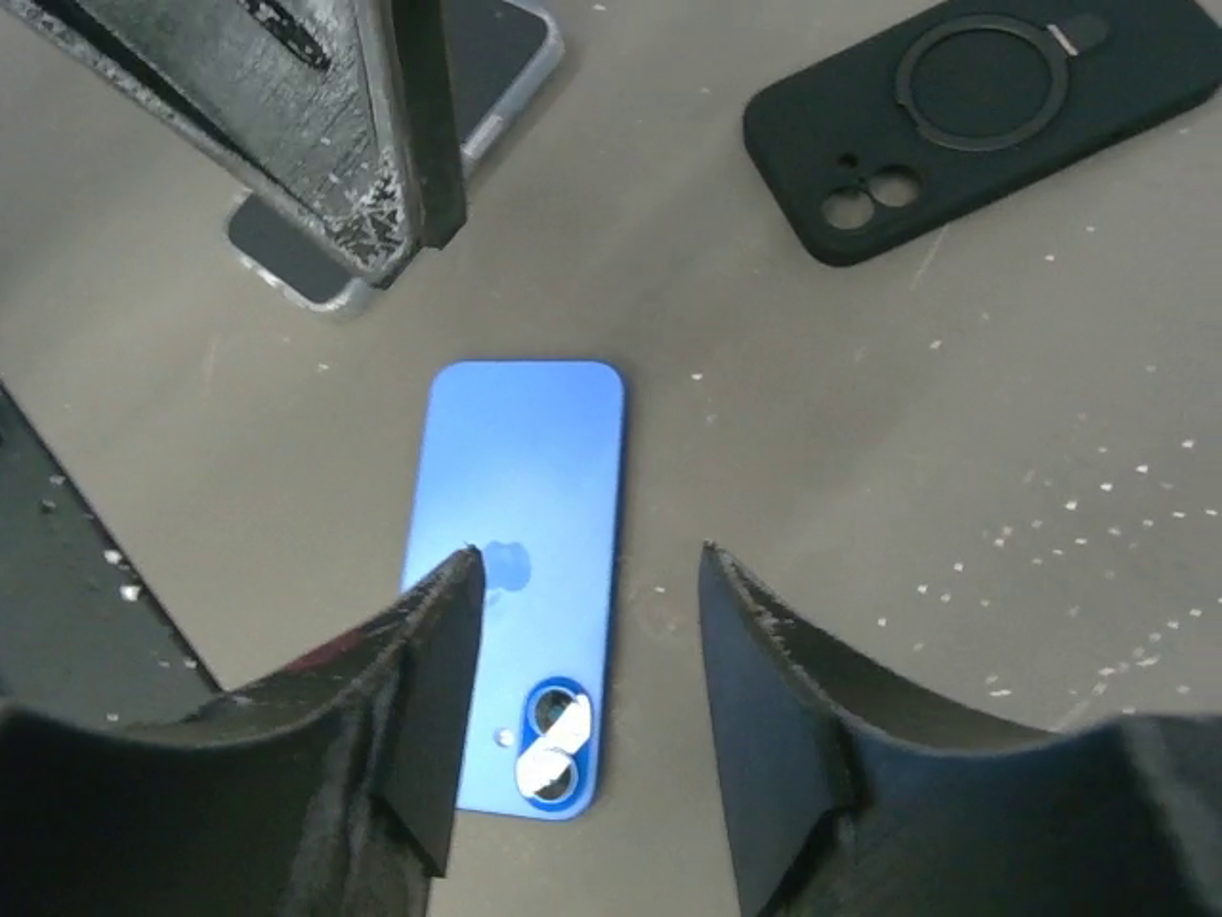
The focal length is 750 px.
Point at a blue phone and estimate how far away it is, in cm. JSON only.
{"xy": [524, 434], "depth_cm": 25.6}
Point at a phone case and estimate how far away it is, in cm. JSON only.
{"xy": [978, 96], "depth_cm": 25.2}
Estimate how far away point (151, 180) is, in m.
0.326
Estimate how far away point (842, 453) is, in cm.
24.0
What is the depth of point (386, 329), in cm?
28.3
